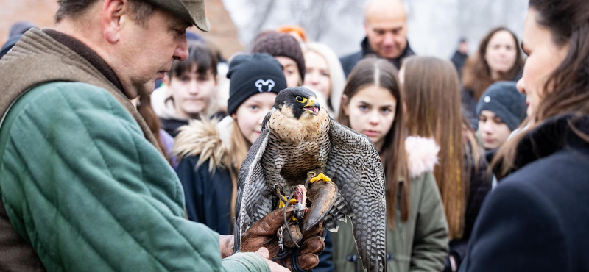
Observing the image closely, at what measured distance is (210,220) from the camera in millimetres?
3354

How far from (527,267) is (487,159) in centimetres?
297

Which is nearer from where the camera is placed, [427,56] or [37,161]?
[37,161]

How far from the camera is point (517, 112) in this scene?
479 cm

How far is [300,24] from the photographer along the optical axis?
60.5ft

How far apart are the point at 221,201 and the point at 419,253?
1.44m

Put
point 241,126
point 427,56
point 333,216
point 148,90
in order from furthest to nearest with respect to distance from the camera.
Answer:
point 427,56 > point 241,126 > point 333,216 > point 148,90

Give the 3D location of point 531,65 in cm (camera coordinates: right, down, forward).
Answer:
(72, -22, 156)

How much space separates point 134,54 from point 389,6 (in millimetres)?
4320

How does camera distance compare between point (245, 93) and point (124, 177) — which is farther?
point (245, 93)

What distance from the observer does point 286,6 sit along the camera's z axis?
17906mm

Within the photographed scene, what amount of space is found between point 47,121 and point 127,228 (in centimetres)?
39

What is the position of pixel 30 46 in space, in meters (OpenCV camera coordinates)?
(-0.87, -0.30, 1.68)

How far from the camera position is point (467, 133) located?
441 centimetres

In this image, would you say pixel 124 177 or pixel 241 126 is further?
pixel 241 126

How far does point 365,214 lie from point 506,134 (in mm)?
2853

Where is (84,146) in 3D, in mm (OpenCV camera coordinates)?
(-608, 31, 1475)

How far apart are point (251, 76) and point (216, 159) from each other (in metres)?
0.60

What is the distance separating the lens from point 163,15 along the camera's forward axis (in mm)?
1810

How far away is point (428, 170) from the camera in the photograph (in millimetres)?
3670

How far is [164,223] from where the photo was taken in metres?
1.54

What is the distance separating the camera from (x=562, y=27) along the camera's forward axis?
148cm

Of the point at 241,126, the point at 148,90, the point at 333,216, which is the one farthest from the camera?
the point at 241,126
